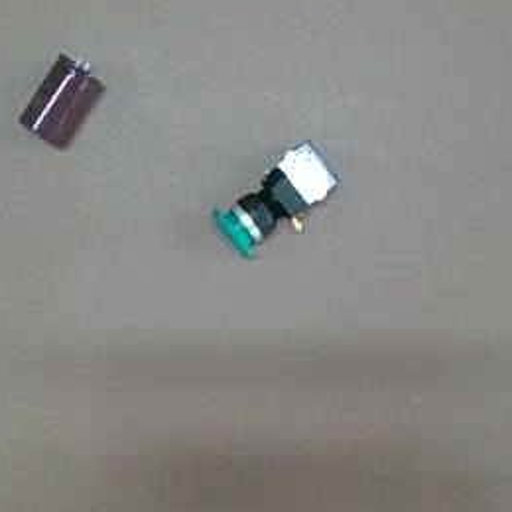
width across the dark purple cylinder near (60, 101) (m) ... 0.032
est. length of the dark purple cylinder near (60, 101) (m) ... 0.053
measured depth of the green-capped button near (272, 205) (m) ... 0.490
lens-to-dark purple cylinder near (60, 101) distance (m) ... 0.479
